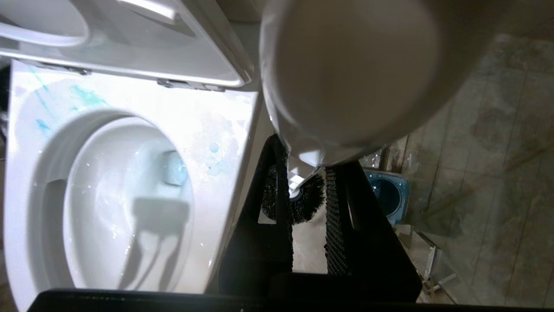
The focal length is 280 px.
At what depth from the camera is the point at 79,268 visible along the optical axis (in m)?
0.51

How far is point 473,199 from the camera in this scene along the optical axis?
698mm

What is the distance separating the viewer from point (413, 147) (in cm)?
71.4

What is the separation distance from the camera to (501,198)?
2.256 feet

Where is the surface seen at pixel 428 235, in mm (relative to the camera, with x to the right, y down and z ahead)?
(392, 208, 708)

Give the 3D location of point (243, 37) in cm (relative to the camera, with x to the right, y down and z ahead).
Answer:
(-3.3, -12.0, 28.7)

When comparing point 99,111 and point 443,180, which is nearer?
point 99,111

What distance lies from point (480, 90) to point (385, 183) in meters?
0.38

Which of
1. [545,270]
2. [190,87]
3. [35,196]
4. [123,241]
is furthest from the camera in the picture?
[545,270]

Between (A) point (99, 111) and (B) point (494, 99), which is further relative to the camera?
(B) point (494, 99)

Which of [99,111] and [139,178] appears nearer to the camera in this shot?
[99,111]

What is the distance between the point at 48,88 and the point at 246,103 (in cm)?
32.2

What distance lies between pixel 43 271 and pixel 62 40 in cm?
39.3

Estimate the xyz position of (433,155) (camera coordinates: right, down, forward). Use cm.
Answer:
(40.7, 0.1, 71.4)

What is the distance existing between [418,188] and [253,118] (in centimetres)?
54.0

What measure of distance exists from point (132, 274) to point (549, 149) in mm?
993

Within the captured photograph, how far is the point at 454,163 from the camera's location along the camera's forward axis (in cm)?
70.6

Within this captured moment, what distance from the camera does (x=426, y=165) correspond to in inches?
28.22

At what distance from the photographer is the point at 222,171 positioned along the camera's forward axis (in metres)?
0.40

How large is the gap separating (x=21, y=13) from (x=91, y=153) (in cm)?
28.2

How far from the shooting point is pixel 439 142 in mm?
712

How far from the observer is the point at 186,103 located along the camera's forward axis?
0.40 m

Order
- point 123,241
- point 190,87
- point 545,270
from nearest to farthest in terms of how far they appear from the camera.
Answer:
point 190,87, point 123,241, point 545,270
